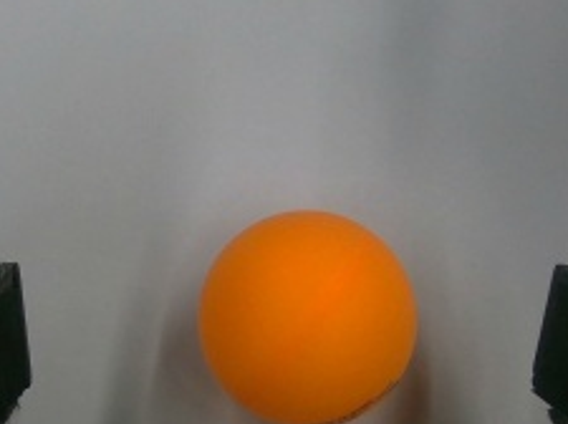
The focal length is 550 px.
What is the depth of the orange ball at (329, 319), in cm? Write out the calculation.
Real size ≈ 3.6 cm
Opposite edges: (198, 319), (415, 319)
Apparent size = 415 − 198 = 217 px
Depth = focal length × real size / apparent size = 550 × 3.6 / 217 = 9.1 cm
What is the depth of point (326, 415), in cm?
8.7
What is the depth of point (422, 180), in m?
0.134
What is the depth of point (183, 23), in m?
0.158
